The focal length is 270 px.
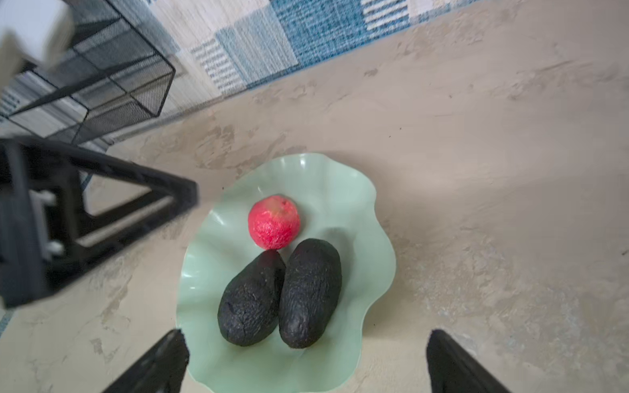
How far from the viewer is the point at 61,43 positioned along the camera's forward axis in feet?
0.465

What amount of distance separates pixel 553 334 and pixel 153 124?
79.4 centimetres

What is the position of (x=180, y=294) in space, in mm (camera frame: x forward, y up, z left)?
(284, -97, 143)

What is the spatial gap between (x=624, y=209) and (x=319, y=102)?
13.98 inches

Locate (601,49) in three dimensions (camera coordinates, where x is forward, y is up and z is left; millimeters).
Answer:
(287, 142, -295)

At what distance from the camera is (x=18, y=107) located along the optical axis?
0.617m

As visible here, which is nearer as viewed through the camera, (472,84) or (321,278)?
(321,278)

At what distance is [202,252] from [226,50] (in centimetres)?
40.4

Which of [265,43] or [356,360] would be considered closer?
[356,360]

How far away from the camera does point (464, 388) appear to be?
7.5 cm

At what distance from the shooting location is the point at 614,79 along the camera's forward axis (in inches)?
10.55

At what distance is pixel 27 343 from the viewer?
457 mm

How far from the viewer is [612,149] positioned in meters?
0.241

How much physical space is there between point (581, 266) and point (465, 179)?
0.352 feet

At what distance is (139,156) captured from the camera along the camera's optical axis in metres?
0.624

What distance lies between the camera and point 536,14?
13.52 inches

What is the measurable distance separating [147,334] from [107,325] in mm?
97

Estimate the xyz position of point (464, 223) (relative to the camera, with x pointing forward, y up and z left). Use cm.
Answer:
(26.0, -2.4, -14.1)

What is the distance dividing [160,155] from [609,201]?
683 millimetres

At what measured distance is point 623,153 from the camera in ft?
0.775

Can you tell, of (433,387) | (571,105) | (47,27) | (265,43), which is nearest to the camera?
(433,387)

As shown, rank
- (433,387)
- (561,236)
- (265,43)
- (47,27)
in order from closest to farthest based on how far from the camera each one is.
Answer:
1. (433,387)
2. (47,27)
3. (561,236)
4. (265,43)

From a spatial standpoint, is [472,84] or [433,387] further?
[472,84]
